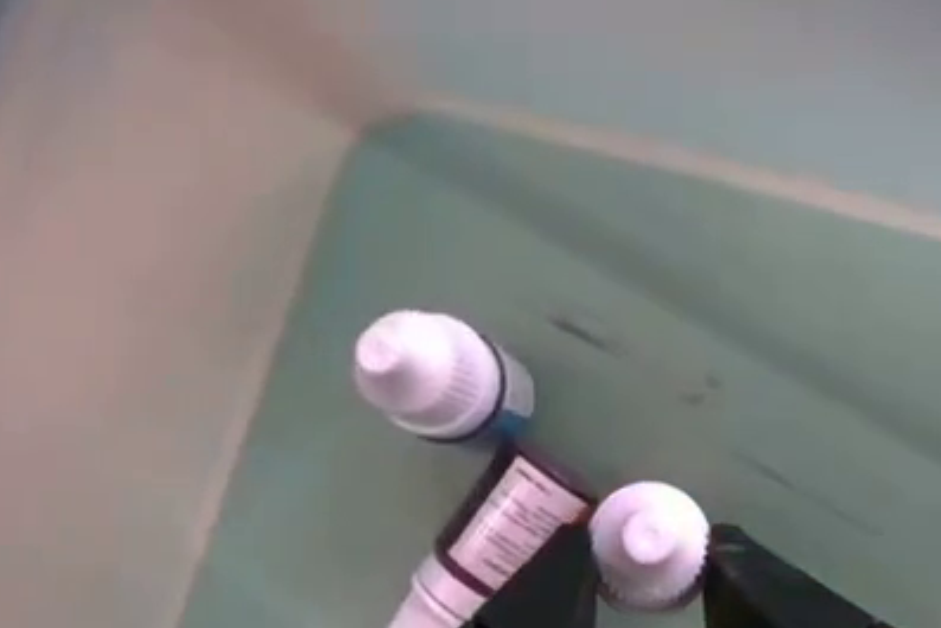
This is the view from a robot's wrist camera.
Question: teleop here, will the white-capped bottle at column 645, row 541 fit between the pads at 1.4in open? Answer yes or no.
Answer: Yes

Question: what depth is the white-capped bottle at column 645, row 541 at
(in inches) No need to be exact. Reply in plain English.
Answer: It's about 4in away.

